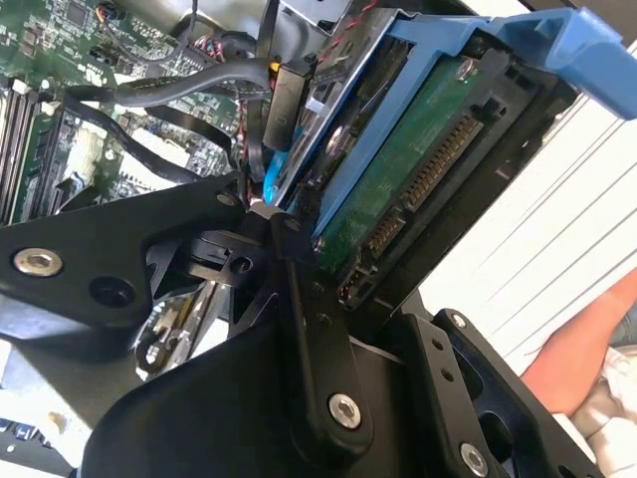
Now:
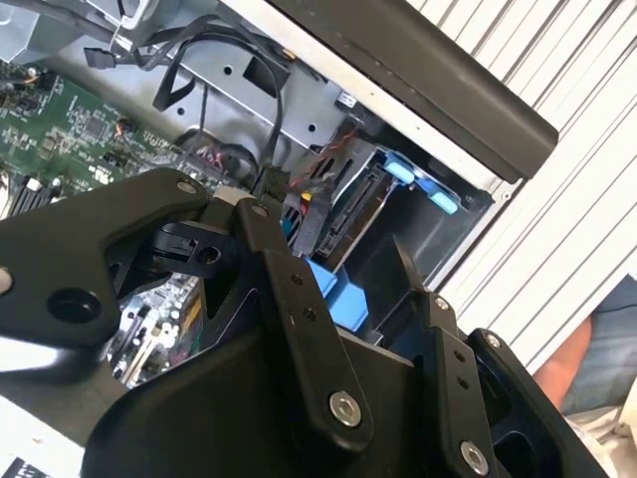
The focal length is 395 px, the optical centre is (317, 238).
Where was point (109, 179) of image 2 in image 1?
[103, 80]
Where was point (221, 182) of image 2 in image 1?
[226, 81]
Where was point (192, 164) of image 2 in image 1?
[191, 59]
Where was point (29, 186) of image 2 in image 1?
[16, 89]
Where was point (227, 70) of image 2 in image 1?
out of view
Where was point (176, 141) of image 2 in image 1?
[171, 32]
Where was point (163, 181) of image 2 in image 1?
on the gripper
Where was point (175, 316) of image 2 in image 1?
hidden
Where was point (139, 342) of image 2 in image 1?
hidden
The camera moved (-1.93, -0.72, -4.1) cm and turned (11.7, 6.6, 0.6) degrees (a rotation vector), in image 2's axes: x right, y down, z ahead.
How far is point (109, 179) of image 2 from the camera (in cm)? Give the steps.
Match in image 1: (103, 80)
Lens distortion: small
Corrected for the turn = (103, 80) rotated by (-11.7, -6.6, -0.6) degrees = (54, 162)
Parallax in x = 54 - 109 = -55 px
Pixels from centre = 54 - 317 = -263 px
Depth = (focal length * move right - pixels from centre * move ahead) / parallax = (395 * (-1.93) - (-263) * (-4.1)) / (-55) = (-762.35 - 1078.3) / (-55) = -1840.65 / (-55) = 33.5 cm
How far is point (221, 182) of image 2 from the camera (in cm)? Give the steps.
Match in image 1: (226, 81)
Lens distortion: small
Corrected for the turn = (226, 81) rotated by (-11.7, -6.6, -0.6) degrees = (182, 166)
Parallax in x = 182 - 221 = -39 px
Pixels from centre = 182 - 317 = -135 px
Depth = (focal length * move right - pixels from centre * move ahead) / parallax = (395 * (-1.93) - (-135) * (-4.1)) / (-39) = (-762.35 - 553.5) / (-39) = -1315.85 / (-39) = 33.7 cm
